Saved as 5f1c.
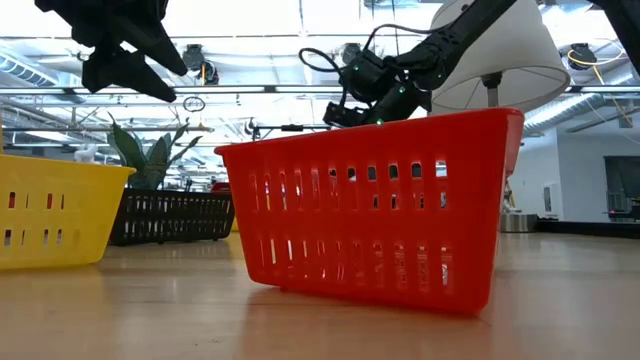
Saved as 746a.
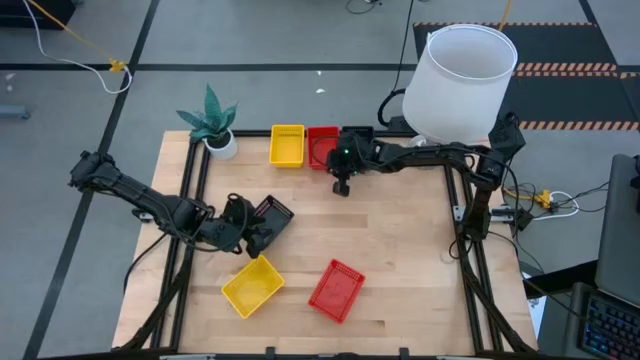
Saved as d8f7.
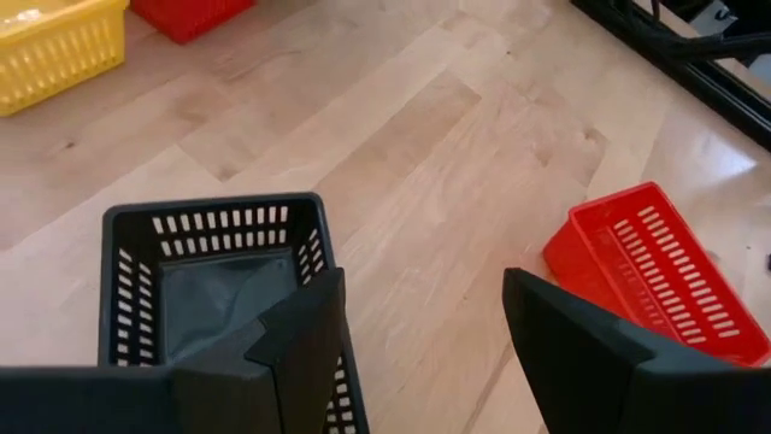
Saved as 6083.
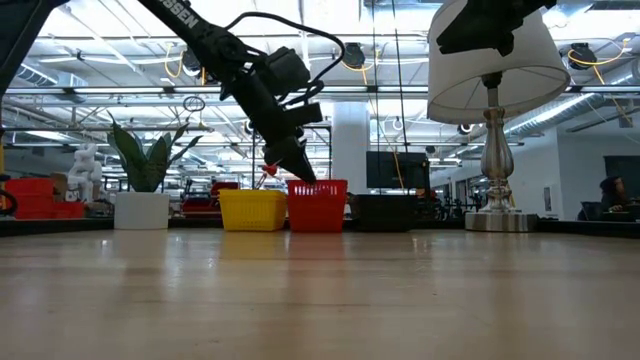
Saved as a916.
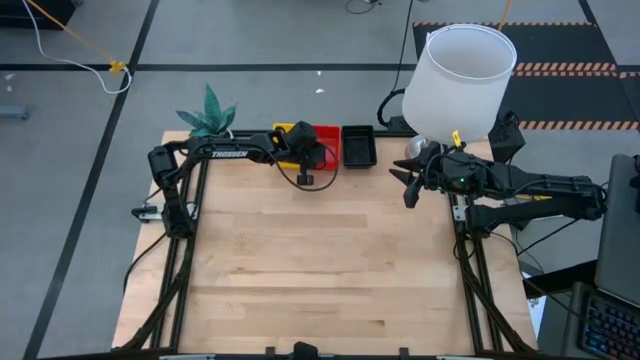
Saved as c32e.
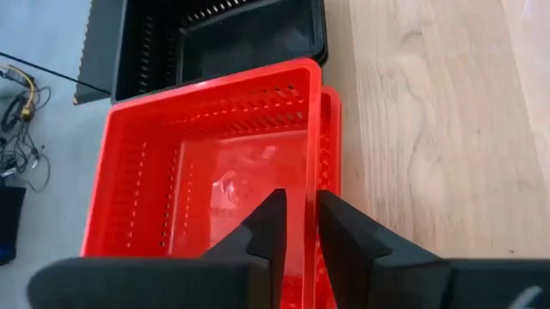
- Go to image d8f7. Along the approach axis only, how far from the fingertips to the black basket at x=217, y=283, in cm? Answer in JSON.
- {"value_cm": 11.9}
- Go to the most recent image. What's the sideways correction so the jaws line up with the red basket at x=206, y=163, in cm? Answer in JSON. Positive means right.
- {"right_cm": -6.5}
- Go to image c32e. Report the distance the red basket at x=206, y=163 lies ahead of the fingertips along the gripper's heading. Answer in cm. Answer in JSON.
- {"value_cm": 10.5}
